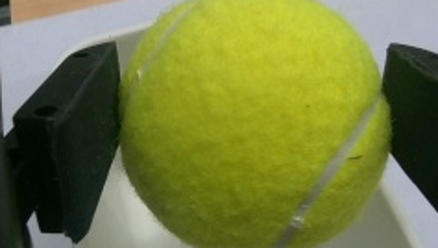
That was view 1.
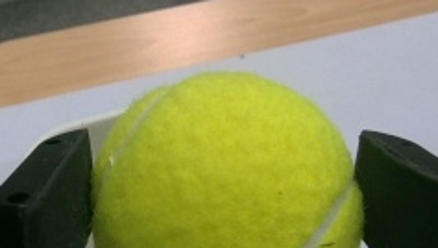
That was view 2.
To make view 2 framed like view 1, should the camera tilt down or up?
Down
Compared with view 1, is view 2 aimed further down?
No
